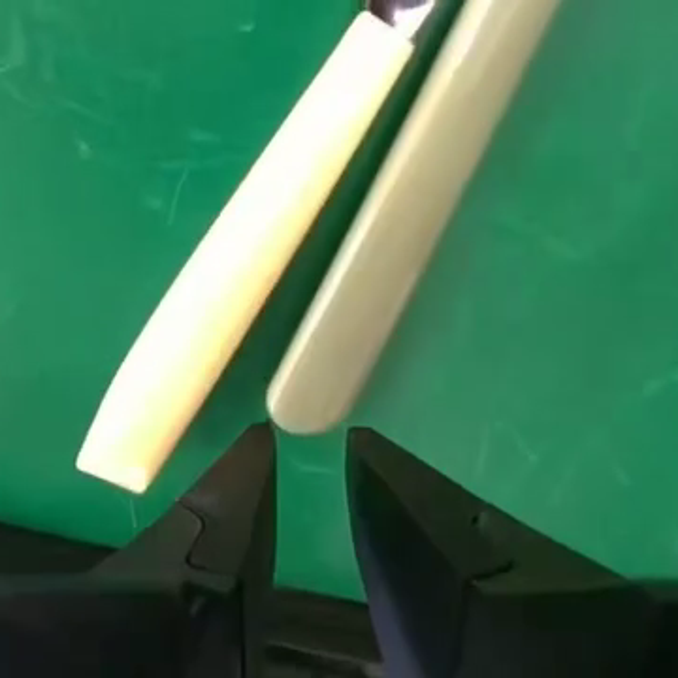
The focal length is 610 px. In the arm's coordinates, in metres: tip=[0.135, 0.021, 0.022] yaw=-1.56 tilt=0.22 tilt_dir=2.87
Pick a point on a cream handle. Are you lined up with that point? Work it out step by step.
Cream handle: pixel (189, 338)
Where the gripper would land: (310, 369)
Error right in the picture ≈ -0.025 m
Error up in the picture ≈ 0.008 m
Picture right, in the arm's axes = (cos(yaw), sin(yaw)) = (cos(-1.56), sin(-1.56)) = (0.011, -1.000)
Picture up, in the arm's axes = (-sin(yaw), cos(yaw)) = (1.000, 0.011)
Move = error right · picture right + error up · picture up = -0.025 · (0.011, -1.000) + 0.008 · (1.000, 0.011) = (0.008, 0.025) m
New position = tip + move = (0.135, 0.021) + (0.008, 0.025) = (0.143, 0.046) m
Length of the move = √(0.008² + 0.025²) = 0.026 m
Lined up (within 0.02 m)? 0.026 ≥ 0.02, so no
